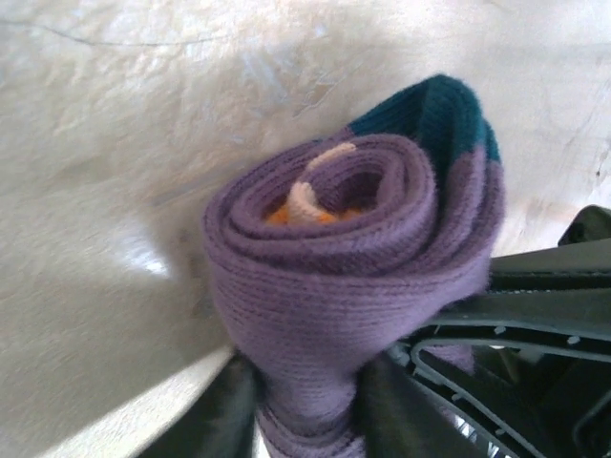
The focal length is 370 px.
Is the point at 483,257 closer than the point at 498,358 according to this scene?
Yes

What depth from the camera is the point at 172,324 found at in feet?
0.297

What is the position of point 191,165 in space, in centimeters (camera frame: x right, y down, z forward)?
(-2.4, -1.3, 8.2)

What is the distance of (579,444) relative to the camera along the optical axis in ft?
0.330

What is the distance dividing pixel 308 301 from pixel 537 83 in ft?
0.583

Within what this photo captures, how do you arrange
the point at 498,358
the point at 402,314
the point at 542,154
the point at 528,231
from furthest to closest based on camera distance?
the point at 528,231 > the point at 542,154 > the point at 498,358 > the point at 402,314

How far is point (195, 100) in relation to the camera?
78 mm

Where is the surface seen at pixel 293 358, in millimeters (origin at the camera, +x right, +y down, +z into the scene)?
(-2, 24, 69)

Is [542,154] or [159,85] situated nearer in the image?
[159,85]

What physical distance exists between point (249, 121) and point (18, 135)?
1.75 inches

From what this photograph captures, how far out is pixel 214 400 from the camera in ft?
0.207

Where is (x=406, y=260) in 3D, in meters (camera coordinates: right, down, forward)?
(0.019, 0.006, 0.067)

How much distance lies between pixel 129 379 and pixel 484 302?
0.089m

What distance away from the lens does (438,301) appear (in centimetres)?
7.1

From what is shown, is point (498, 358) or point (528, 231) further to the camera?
point (528, 231)

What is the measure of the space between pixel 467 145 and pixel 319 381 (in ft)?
0.182

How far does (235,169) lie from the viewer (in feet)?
0.291

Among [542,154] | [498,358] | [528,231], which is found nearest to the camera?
[498,358]

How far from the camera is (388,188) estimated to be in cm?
7.2

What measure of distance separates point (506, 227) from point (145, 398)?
19.3 cm

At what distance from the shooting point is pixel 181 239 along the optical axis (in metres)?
0.085

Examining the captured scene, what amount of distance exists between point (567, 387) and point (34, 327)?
0.136m

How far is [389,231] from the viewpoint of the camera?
64 mm
